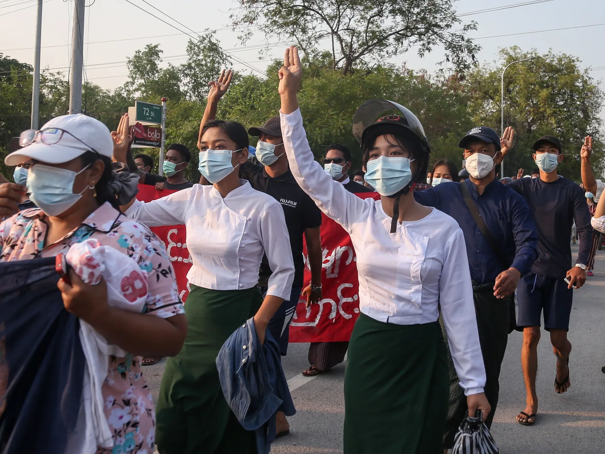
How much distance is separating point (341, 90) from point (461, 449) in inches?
907

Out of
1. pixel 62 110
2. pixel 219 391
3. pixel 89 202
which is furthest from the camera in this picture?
pixel 62 110

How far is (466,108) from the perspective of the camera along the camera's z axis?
117 feet

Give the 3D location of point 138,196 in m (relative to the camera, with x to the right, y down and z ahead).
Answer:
(-1.75, -0.33, 7.71)

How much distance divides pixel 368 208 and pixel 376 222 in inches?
3.8

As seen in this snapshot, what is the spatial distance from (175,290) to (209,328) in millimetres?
1407

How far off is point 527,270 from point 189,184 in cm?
421

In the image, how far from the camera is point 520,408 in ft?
19.1

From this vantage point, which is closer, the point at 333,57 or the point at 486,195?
the point at 486,195

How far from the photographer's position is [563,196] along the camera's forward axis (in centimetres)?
588

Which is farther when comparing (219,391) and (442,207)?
(442,207)

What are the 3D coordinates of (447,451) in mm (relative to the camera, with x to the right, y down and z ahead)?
(967, 1498, 4710)

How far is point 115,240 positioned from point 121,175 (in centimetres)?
51

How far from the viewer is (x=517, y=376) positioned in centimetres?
685

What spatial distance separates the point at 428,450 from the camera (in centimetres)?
302

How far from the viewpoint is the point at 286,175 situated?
5.59m

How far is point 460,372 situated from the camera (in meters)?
2.97

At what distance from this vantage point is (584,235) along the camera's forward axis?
230 inches

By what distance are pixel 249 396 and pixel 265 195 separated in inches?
42.6

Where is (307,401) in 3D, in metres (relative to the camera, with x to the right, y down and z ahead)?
(0.04, 1.47, 6.00)

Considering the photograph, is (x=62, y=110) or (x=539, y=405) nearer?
(x=539, y=405)

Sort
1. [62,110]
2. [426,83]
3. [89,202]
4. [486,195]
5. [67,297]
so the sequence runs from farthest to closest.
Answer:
[62,110] → [426,83] → [486,195] → [89,202] → [67,297]

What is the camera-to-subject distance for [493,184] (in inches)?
181
